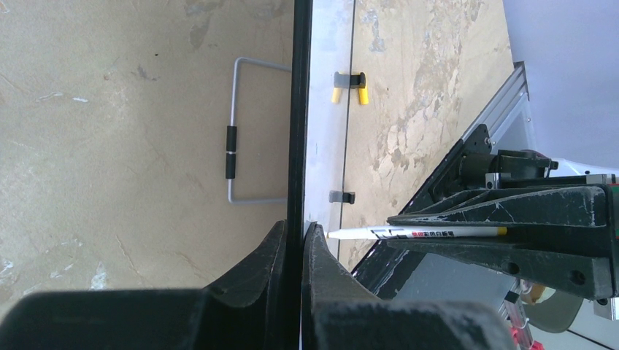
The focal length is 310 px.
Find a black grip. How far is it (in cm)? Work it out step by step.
Location: (231, 157)
Endpoints: (230, 154), (230, 179)
Size in pixels = 179 − 154 = 25 px
Real size ≈ 2.7 cm
Distance = focal length × real size / size in pixels = 310 × 2.7 / 25 = 33.5 cm
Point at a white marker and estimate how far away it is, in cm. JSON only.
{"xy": [374, 232], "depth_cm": 23.1}
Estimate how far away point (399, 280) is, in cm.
53.7
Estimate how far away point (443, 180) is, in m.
0.566
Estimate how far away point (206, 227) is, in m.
0.330
